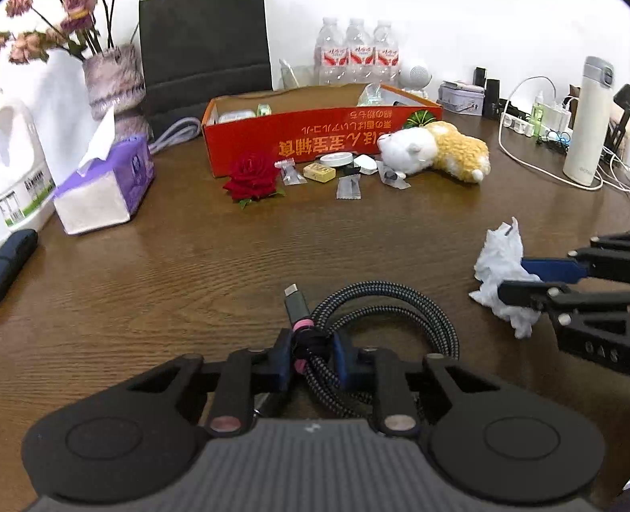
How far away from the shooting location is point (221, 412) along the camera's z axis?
0.201 feet

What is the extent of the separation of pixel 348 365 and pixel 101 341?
18.5cm

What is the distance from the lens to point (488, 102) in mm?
609

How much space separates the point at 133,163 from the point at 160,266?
0.547 feet

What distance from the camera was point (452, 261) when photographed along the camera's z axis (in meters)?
0.220

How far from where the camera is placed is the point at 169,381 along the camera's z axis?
0.076m

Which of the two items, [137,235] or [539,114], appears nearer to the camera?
[137,235]

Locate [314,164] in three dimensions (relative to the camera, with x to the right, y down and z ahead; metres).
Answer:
(0.000, -0.107, 0.338)

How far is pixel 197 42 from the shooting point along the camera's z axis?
0.425 m

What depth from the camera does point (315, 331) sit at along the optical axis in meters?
0.142

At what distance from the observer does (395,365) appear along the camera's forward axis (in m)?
0.087

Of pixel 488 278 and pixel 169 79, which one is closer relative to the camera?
pixel 488 278

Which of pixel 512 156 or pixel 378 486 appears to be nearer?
pixel 378 486

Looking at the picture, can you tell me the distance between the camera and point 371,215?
271mm

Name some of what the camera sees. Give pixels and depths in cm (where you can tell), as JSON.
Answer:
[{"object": "coiled braided cable", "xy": [395, 315]}, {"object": "brown bench", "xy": [164, 275], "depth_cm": 22.2}]

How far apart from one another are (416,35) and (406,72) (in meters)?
0.128

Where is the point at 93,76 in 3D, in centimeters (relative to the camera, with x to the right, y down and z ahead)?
(-44.2, -36.2, 38.9)

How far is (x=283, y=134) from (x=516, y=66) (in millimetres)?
827
